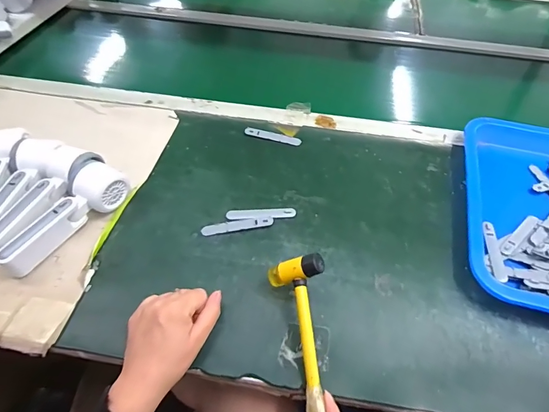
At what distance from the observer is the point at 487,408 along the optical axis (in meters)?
0.380

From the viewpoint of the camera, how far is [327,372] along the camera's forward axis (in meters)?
0.409

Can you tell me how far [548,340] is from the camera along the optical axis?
0.423 meters

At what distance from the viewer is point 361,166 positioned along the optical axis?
1.925 ft

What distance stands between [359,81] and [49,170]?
1.800 m

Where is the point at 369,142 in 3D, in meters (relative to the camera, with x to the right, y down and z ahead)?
(0.160, -0.109, 0.620)

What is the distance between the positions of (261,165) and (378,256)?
0.230 m

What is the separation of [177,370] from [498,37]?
1.363 metres

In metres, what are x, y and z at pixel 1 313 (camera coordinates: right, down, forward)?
(-0.300, 0.116, 0.444)

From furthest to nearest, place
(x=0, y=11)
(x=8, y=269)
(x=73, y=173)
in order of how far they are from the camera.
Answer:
(x=0, y=11)
(x=73, y=173)
(x=8, y=269)

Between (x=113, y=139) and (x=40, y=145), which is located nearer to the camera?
(x=40, y=145)

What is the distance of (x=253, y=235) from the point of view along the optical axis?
0.513 metres

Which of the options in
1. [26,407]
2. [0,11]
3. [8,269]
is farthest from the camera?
[26,407]

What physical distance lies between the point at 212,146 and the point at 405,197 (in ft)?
1.033

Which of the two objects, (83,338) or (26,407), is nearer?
(83,338)

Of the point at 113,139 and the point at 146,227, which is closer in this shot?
the point at 146,227

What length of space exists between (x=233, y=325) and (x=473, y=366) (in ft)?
0.860

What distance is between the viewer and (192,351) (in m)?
0.397

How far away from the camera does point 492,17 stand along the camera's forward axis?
3.699 ft

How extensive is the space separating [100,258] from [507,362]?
1.599 ft

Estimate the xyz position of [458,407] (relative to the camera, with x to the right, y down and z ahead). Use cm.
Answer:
(18.2, 19.6, 38.1)

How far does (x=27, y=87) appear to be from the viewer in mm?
691

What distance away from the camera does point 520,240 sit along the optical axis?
487mm
